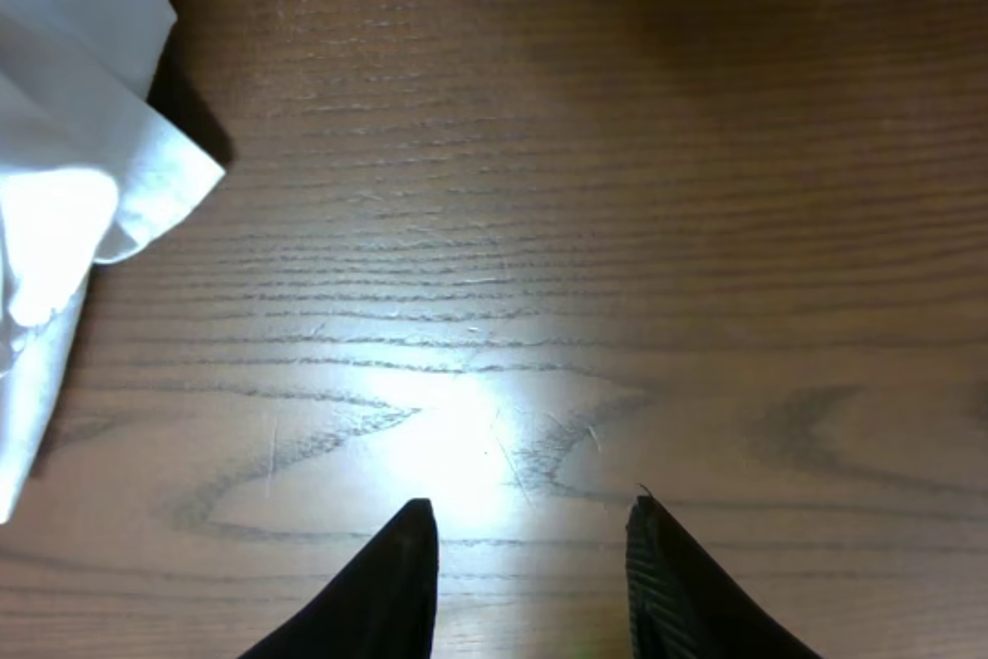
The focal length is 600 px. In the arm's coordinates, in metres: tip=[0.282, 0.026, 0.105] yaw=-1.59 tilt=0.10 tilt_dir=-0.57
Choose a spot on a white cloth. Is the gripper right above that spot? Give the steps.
White cloth: at (79, 174)
Spot straight below the gripper: (514, 315)
Error right in the image ≈ -0.125 m
Error up in the image ≈ 0.049 m
Image right, in the arm's axes = (cos(yaw), sin(yaw)) = (cos(-1.59), sin(-1.59)) = (-0.019, -1.000)
Image up, in the arm's axes = (-sin(yaw), cos(yaw)) = (1.000, -0.019)
Move = error right * image right + error up * image up = -0.125 * (-0.019, -1.000) + 0.049 * (1.000, -0.019) = (0.051, 0.124) m
Target = tip + move = (0.282, 0.026) + (0.051, 0.124) = (0.333, 0.150) m
Length of the move = sqrt(0.051^2 + 0.124^2) = 0.134 m
Lined up (within 0.02 m)? 0.134 >= 0.02, so no
